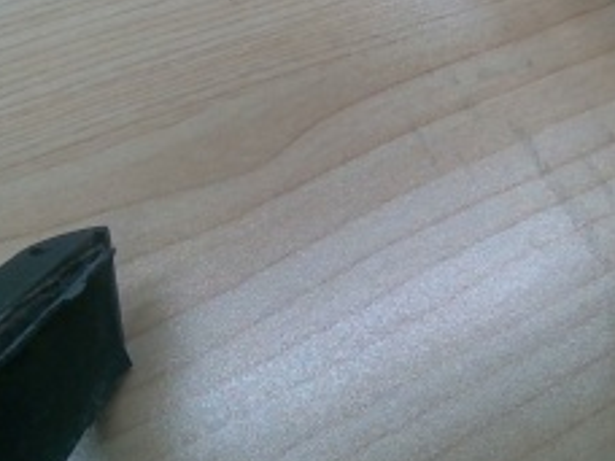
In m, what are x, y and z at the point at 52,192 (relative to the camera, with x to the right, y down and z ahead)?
(-0.048, -0.007, 0.114)

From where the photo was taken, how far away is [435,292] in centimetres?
10.1

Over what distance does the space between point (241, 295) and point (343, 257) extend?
0.02 metres

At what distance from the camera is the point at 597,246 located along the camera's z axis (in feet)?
0.34

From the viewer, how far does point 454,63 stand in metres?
0.12

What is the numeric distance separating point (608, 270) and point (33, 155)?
0.364ft

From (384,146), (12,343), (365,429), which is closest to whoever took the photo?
(12,343)

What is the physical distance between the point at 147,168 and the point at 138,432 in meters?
0.05

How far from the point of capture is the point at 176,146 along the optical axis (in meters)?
0.12

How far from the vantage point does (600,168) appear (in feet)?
0.36

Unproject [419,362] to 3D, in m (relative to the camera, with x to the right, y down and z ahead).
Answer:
(0.019, 0.022, 0.097)

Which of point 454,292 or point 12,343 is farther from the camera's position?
point 454,292

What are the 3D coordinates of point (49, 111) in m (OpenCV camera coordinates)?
(-0.053, -0.024, 0.122)

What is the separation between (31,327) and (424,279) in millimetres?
62

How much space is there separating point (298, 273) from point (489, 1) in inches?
3.05

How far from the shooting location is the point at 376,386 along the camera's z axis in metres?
0.10

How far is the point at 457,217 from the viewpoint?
0.351 feet

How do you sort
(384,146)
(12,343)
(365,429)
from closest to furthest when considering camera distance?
(12,343) → (365,429) → (384,146)

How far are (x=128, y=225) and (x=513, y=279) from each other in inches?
2.78

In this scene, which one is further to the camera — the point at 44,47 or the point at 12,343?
the point at 44,47

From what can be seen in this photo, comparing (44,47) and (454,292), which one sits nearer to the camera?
(454,292)

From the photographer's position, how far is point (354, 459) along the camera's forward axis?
9.1cm

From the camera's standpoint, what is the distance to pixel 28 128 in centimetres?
12.1
